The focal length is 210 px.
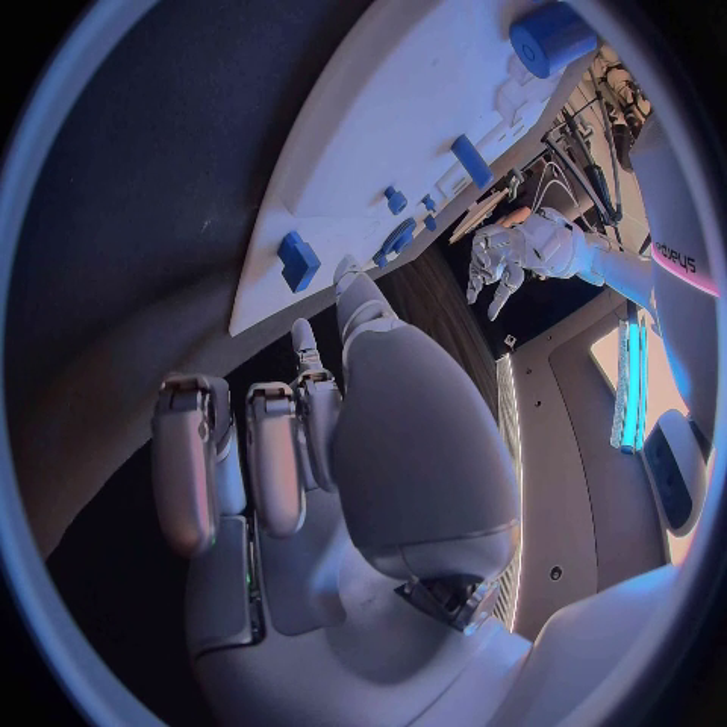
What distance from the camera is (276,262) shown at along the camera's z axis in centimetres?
13.6

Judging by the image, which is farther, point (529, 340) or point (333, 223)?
point (529, 340)

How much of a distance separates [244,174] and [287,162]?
19mm

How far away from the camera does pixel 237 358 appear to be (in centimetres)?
22.7

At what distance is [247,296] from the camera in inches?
5.57

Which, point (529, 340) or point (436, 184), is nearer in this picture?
point (436, 184)

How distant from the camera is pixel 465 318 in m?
2.21

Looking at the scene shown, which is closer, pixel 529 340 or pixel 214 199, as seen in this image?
pixel 214 199

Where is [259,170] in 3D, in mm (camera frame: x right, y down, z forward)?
(-44, -69, 71)

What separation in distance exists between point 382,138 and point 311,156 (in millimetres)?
37

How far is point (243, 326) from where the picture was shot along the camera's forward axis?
0.17 metres

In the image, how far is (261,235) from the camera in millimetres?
100

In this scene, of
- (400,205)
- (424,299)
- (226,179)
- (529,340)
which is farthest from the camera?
(529,340)

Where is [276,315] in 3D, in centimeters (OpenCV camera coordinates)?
(-9.6, -4.4, 22.9)

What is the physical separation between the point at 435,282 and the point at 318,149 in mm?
1938

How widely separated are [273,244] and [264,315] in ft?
0.30

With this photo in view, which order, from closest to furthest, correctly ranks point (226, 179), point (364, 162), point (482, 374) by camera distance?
point (226, 179) → point (364, 162) → point (482, 374)

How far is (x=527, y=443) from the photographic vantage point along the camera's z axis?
1.46 meters

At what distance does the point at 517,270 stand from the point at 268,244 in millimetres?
401

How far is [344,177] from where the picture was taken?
0.09 m

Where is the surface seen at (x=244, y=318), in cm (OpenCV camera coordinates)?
(-10.2, -3.1, 16.6)

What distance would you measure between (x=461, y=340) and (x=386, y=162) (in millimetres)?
1867

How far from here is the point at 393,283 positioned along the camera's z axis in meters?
1.06
